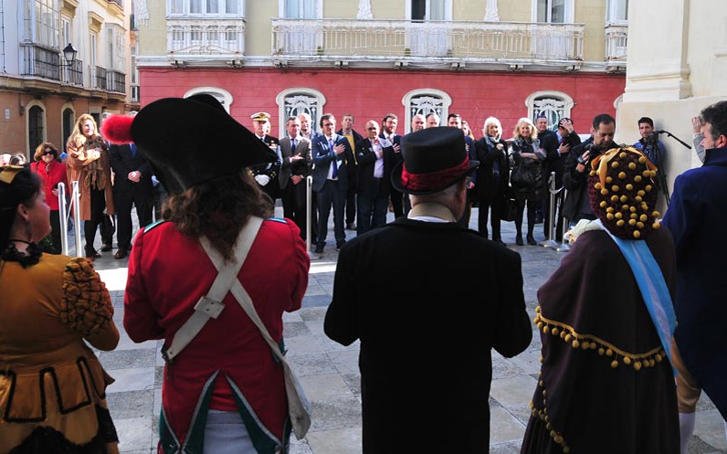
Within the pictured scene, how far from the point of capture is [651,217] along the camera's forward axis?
123 inches

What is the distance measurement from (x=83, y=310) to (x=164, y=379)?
1.30ft

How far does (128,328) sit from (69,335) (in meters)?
0.29

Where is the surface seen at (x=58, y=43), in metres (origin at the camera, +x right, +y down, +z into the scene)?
(-11.41, -6.88, 28.21)

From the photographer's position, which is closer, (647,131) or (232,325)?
(232,325)

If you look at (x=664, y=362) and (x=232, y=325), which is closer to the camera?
(x=232, y=325)

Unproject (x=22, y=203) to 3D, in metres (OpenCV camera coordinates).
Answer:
(-1.30, -0.09, 2.87)

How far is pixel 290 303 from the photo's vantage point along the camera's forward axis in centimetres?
283

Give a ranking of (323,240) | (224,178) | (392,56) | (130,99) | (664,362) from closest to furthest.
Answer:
(224,178) → (664,362) → (323,240) → (392,56) → (130,99)

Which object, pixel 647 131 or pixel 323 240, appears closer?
pixel 647 131

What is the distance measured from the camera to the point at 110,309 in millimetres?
2950

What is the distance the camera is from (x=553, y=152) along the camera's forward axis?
11.8 meters

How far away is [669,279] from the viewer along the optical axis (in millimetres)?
3166

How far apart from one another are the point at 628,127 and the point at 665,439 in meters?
5.65

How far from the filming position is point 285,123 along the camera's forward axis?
69.4 feet

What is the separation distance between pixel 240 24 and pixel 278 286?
1914cm

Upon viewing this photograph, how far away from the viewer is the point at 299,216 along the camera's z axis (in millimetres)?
10811

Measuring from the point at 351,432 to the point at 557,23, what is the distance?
19.2m

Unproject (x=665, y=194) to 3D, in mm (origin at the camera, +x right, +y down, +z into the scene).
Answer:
(2904, -317, 7254)

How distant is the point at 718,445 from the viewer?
438 centimetres

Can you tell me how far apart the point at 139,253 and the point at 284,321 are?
14.6 feet

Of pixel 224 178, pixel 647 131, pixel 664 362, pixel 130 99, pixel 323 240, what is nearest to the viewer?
pixel 224 178

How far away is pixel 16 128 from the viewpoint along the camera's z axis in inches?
984
